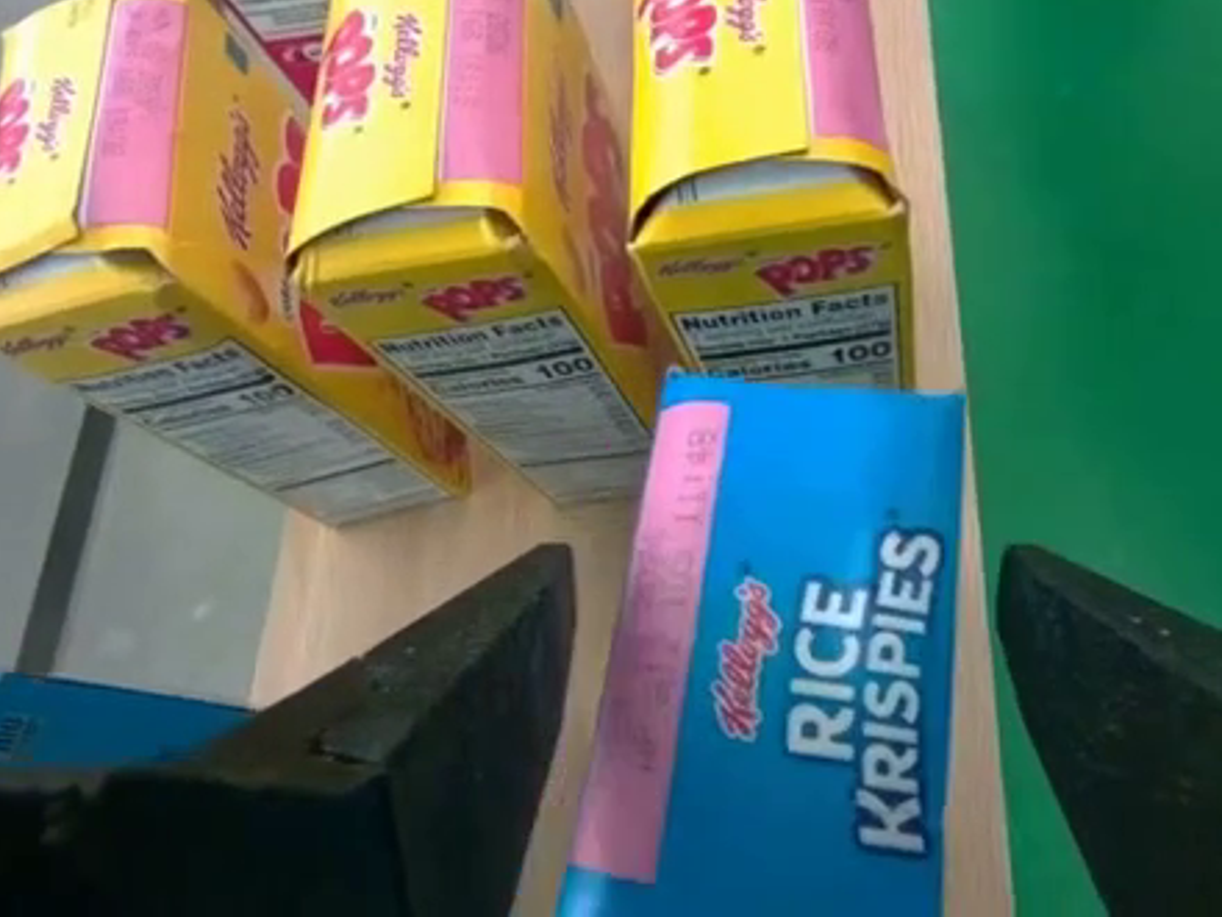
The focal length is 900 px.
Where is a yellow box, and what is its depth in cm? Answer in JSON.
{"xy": [123, 276], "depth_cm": 14.8}
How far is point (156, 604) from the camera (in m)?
1.387
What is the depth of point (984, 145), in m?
0.441
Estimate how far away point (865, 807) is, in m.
0.092
